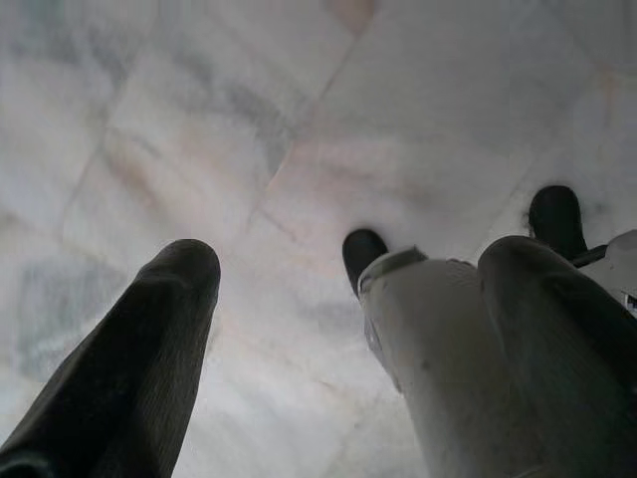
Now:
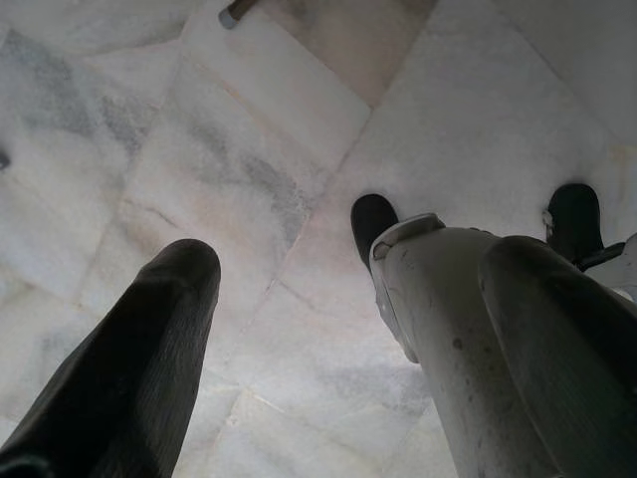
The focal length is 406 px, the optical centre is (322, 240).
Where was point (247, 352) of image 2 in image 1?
[228, 286]
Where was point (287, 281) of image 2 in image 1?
[269, 212]
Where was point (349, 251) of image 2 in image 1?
[333, 182]
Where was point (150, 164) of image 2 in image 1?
[135, 93]
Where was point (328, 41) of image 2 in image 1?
out of view
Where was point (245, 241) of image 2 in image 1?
[228, 171]
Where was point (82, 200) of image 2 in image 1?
[66, 130]
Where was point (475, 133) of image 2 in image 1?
[458, 62]
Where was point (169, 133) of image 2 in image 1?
[155, 62]
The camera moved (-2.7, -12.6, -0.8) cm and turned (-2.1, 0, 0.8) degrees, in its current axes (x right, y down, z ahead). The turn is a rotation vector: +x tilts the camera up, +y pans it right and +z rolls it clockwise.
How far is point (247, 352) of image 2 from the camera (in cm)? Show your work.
Match in image 1: (228, 286)
Lens distortion: small
Without the rotation = (228, 286) rotated by (2.1, 0, -0.8) degrees = (229, 272)
Shift in y = 272 − 352 = -80 px
Pixels from centre = 272 − 240 = 32 px
Depth = (focal length × move down − pixels from centre × move ahead) ÷ shift = (406 × (-12.6) − 32 × (-0.8)) ÷ (-80) = (-5115.6 − (-25.6)) ÷ (-80) = -5090 ÷ (-80) = 63.6 cm
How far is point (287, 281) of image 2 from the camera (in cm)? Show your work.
Match in image 1: (269, 212)
Lens distortion: small
Without the rotation = (269, 212) rotated by (2.1, 0, -0.8) degrees = (268, 198)
Shift in y = 198 − 281 = -83 px
Pixels from centre = 198 − 240 = -42 px
Depth = (focal length × move down − pixels from centre × move ahead) ÷ shift = (406 × (-12.6) − (-42) × (-0.8)) ÷ (-83) = (-5115.6 − 33.6) ÷ (-83) = -5149.2 ÷ (-83) = 62.0 cm
